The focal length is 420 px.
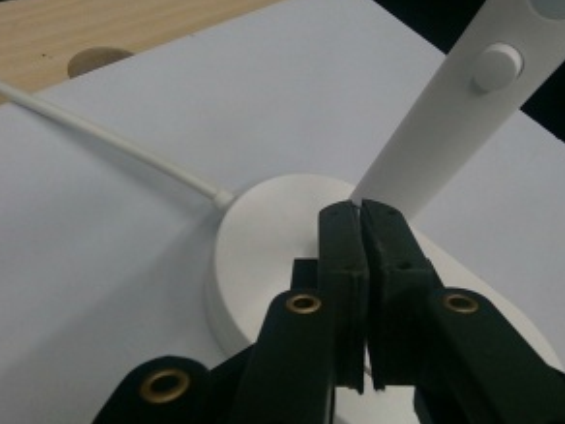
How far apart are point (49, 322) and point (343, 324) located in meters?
0.14

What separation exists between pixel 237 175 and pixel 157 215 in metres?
0.05

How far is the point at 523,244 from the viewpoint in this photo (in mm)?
265

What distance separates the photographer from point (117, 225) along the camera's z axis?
0.649ft

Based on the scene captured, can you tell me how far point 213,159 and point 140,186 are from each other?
1.67 inches

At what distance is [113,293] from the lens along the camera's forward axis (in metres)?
0.18

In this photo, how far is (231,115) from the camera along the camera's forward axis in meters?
0.26

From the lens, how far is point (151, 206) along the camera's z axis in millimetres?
208

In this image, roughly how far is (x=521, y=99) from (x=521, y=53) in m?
0.01

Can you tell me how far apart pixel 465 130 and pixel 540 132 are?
1.021ft

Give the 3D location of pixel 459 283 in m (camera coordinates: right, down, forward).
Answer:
(0.084, 0.034, 0.193)

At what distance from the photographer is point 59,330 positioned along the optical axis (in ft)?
0.55

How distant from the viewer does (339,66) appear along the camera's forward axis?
1.034 ft

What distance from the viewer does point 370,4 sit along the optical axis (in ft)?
1.26

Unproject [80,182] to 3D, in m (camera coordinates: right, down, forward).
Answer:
(-0.094, -0.014, 0.205)

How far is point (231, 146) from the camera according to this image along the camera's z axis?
0.24 m

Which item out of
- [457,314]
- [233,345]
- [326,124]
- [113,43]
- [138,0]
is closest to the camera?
[457,314]

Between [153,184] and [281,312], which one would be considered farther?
[153,184]

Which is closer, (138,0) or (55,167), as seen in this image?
(55,167)

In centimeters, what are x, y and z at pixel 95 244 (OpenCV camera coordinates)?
(-8.1, 1.4, 19.0)

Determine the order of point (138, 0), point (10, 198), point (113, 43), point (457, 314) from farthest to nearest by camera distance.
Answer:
point (138, 0) → point (113, 43) → point (10, 198) → point (457, 314)

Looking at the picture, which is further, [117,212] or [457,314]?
[117,212]

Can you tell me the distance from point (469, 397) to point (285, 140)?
0.22 metres
